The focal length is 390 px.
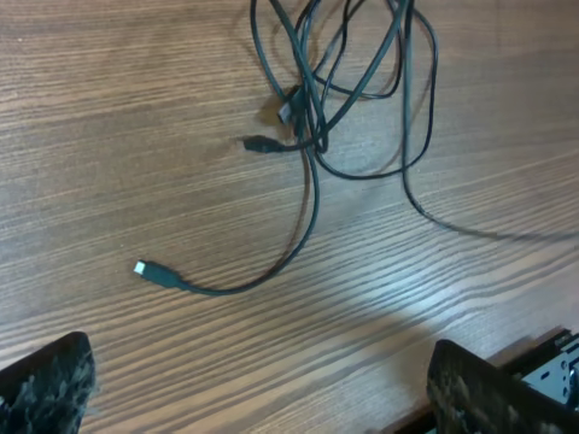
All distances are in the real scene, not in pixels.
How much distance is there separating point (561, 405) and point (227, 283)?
25.7cm

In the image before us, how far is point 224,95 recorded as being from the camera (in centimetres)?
28.9

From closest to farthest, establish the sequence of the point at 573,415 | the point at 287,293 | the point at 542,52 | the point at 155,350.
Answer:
the point at 573,415, the point at 155,350, the point at 287,293, the point at 542,52

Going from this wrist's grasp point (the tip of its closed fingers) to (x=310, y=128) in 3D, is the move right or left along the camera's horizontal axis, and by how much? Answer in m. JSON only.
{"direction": "right", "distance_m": 0.023}

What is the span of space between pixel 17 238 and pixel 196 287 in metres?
0.122

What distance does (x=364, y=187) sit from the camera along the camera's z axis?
0.355 meters

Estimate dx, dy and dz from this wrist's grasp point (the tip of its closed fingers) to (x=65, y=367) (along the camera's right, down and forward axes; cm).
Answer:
(-4.1, -0.2, -1.5)

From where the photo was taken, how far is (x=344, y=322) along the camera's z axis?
360 millimetres

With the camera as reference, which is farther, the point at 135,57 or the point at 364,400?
the point at 364,400

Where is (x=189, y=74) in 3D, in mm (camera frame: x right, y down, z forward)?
(-71, -102, 276)

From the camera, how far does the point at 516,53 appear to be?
429 millimetres

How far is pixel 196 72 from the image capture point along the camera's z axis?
277 millimetres

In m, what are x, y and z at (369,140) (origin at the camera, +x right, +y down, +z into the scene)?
(0.070, -0.068, 0.352)

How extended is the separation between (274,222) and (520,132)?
31.0 centimetres

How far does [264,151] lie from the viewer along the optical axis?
0.307 m

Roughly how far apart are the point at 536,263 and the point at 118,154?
475 mm

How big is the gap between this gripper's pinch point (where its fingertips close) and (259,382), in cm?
25.5

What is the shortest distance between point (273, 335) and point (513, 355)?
0.326 meters

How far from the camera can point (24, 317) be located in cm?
24.2

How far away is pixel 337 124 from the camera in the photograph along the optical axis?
1.100 feet

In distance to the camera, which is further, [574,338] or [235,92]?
[574,338]

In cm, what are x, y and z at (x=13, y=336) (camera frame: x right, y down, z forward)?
(-17.8, 7.8, 24.0)

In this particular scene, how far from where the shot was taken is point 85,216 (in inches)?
9.95

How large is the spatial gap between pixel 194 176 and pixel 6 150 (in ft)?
0.389

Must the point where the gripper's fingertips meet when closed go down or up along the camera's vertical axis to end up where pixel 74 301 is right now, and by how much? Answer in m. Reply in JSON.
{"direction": "down", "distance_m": 0.024}

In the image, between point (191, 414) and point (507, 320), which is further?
point (507, 320)

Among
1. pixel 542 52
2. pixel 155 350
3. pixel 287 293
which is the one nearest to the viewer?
pixel 155 350
